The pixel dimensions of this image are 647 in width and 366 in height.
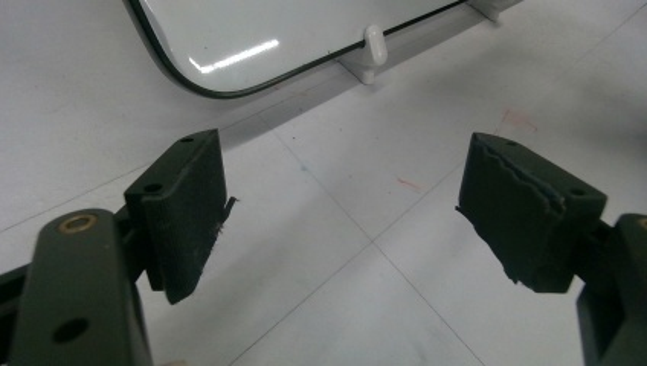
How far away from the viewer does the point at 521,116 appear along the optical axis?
0.771ft

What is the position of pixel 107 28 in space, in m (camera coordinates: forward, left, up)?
(0.193, 0.127, 0.091)

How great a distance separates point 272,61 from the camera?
0.160 metres

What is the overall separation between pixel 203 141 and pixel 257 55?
2.97 inches

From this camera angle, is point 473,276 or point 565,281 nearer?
point 565,281

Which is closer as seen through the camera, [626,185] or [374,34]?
[374,34]

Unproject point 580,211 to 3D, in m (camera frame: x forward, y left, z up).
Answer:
(0.069, -0.054, -0.006)

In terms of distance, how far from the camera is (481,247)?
0.170 metres

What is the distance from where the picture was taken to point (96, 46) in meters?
0.184

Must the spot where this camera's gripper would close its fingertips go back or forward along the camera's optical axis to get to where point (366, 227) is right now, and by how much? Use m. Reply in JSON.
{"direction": "forward", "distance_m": 0.054}

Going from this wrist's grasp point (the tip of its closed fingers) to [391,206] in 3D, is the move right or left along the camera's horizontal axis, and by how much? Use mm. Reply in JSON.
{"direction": "right", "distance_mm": 30}

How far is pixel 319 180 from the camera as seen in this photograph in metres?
0.170

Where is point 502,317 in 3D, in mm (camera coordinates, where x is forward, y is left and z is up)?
(152, -83, -62)

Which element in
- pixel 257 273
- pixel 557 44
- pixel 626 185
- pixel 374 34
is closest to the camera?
pixel 257 273

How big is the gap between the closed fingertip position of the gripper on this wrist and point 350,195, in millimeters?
63

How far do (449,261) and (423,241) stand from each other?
0.015 metres

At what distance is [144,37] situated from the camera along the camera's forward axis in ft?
0.417

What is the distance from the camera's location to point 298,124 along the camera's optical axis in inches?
7.32

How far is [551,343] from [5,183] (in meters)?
0.247

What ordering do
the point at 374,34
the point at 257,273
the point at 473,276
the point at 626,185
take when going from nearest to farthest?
the point at 257,273
the point at 473,276
the point at 374,34
the point at 626,185

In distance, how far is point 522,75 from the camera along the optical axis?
0.867 ft

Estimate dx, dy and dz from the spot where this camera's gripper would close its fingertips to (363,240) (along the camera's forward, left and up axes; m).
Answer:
(0.050, -0.014, -0.032)

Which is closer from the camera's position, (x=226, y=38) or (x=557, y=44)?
(x=226, y=38)

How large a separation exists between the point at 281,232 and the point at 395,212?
6.0 cm

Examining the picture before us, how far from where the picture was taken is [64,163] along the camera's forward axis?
0.477ft

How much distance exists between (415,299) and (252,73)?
127 mm

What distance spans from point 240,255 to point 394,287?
0.069 metres
